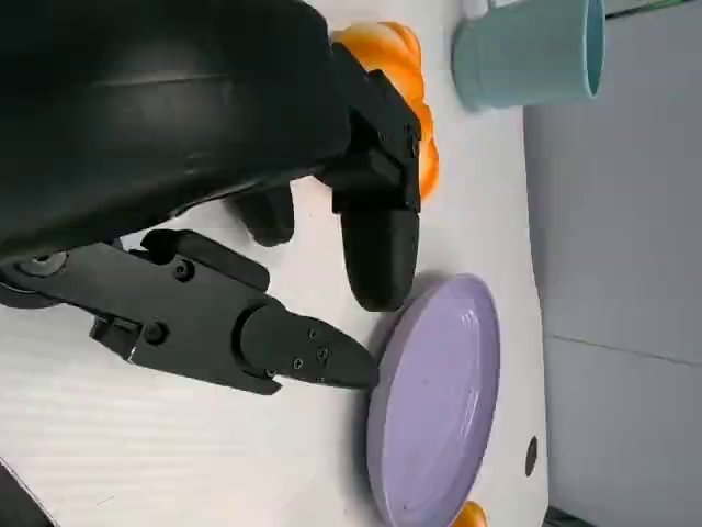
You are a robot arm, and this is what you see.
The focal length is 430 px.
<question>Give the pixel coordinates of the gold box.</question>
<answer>I don't see the gold box anywhere in the frame.</answer>
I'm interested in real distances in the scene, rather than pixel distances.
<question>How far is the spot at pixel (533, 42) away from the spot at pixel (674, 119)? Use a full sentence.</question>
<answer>The spot at pixel (674, 119) lies at a distance from the spot at pixel (533, 42) of about 0.227 metres.</answer>
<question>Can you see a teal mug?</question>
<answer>Yes</answer>
